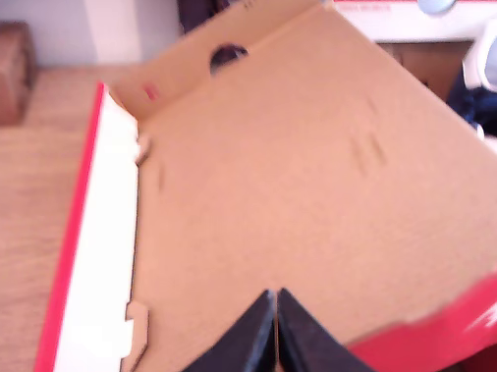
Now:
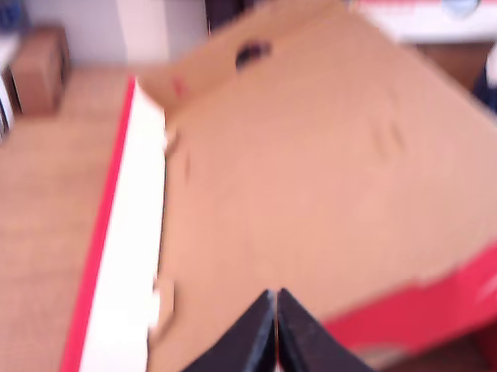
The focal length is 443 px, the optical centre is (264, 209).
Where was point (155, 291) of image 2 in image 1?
[128, 316]
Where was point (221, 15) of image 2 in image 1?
[194, 12]
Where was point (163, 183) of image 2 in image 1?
[136, 195]
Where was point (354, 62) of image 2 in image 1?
[331, 67]
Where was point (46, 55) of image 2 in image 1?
[10, 58]
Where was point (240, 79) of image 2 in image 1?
[214, 83]
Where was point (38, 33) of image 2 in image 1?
[1, 34]
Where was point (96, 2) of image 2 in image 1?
[62, 0]
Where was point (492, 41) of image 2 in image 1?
[469, 40]
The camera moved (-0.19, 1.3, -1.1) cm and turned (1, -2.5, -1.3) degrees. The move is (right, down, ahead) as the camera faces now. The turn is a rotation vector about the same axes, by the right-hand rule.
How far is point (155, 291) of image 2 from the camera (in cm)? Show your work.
Same point in image 1: (128, 316)
Lens distortion: small
Corrected for the turn = (128, 316) rotated by (-1, 2.5, 1.3) degrees = (146, 320)
Shift in y = 320 - 291 = 29 px
Pixels from centre = 320 - 209 = 111 px
Depth = (focal length · move down - pixels from centre · move ahead) / shift = (443 · 1.3 - 111 · (-1.1)) / 29 = (575.9 - (-122.1)) / 29 = 698 / 29 = 24.1 cm
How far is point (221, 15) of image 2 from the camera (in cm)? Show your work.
Same point in image 1: (194, 12)
Lens distortion: small
Corrected for the turn = (194, 12) rotated by (-1, 2.5, 1.3) degrees = (218, 21)
Shift in y = 21 - 15 = 6 px, too small to triangulate
Estimated depth ≈ 53.3 cm
